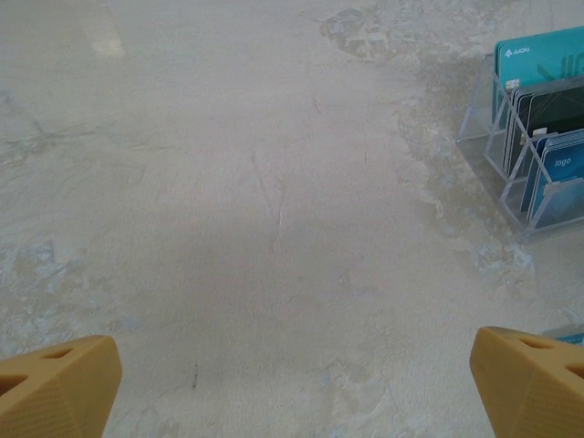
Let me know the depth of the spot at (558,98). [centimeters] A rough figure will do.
About 23 centimeters
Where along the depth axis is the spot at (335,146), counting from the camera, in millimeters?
About 281 millimeters
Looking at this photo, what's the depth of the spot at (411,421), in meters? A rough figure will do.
About 0.19 meters
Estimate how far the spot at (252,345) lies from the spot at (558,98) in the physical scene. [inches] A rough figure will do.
About 10 inches
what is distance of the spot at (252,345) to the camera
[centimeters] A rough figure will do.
About 21 centimeters
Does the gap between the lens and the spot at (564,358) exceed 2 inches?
Yes
